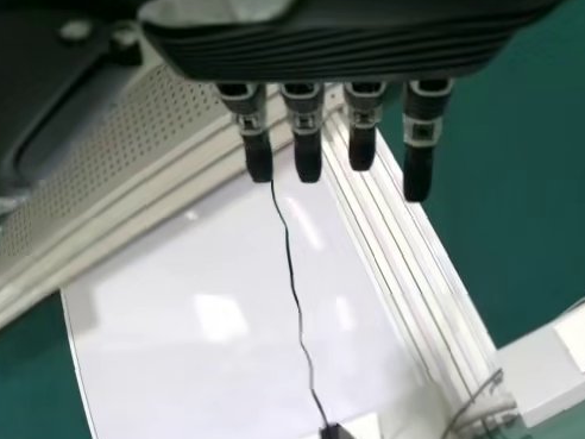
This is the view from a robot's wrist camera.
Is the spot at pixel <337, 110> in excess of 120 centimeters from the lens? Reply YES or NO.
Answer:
NO
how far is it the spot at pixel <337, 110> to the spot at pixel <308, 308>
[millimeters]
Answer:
approx. 321 millimeters
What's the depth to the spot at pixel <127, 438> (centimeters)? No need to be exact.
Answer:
approx. 73 centimeters
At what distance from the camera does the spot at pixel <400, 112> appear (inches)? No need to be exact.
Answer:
approx. 27 inches
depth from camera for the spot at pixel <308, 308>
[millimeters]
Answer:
approx. 664 millimeters
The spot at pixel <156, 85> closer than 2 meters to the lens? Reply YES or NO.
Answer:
YES
